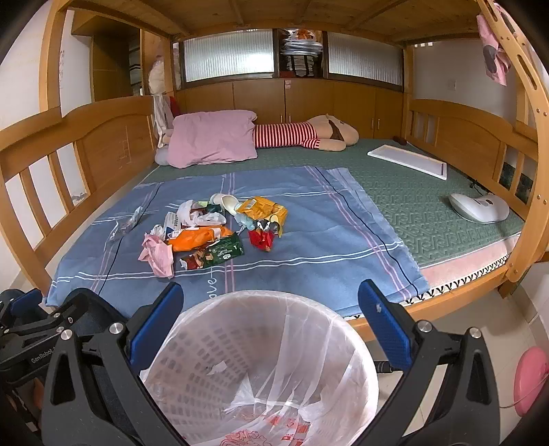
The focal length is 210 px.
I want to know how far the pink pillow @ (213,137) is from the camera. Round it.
The depth is 106 cm.
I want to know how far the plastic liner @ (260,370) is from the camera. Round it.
The depth is 35 cm.
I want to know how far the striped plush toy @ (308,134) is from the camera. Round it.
The depth is 121 cm.
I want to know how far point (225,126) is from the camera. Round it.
The depth is 111 cm.
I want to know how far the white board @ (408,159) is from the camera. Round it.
The depth is 106 cm.
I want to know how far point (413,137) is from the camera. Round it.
The depth is 139 cm.
